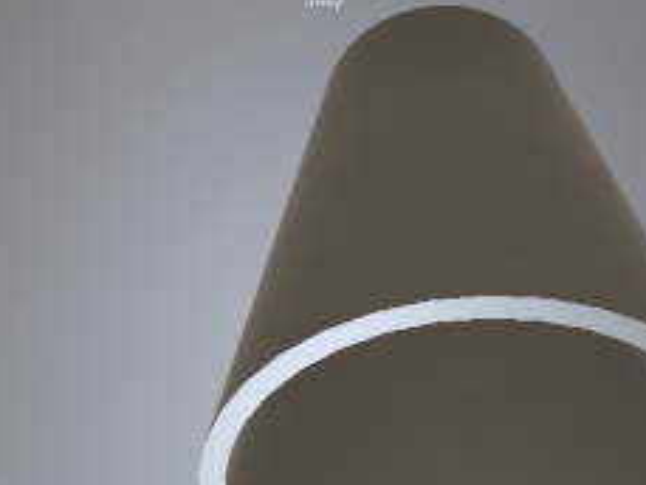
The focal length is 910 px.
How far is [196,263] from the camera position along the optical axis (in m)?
0.206

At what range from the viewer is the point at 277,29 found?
16.8cm

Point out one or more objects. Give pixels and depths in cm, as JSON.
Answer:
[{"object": "cup", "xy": [469, 415], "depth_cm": 15.2}]

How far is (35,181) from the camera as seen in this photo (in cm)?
19.4

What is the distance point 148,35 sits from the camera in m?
0.170

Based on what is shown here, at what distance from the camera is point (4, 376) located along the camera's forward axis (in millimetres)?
232

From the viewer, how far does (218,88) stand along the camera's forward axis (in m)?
0.177
